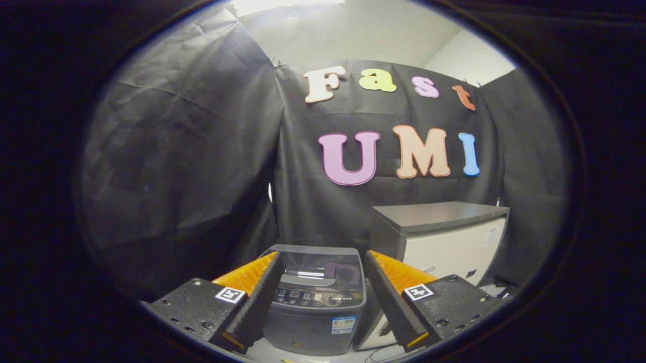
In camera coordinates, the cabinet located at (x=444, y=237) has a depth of 251 mm.
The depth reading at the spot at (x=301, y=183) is 857 mm.
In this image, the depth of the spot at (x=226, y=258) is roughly 480 mm.
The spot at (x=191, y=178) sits 350 mm from the camera.
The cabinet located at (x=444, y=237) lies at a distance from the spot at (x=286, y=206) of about 676 mm.
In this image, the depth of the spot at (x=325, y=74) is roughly 779 mm.
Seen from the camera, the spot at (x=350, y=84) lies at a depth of 775 mm.
